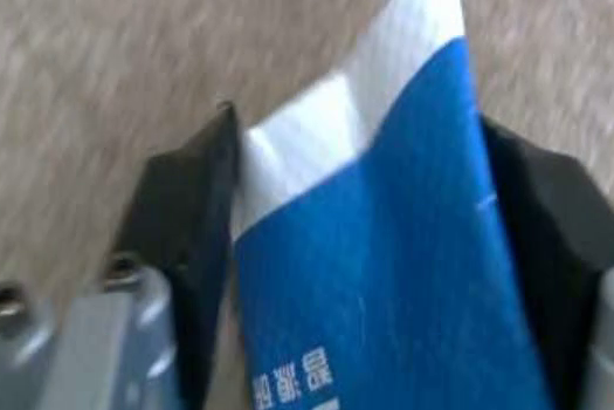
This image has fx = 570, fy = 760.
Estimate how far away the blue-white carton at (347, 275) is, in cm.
11.4
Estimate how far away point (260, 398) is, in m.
0.115
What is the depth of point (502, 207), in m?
0.107
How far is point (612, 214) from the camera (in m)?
0.091
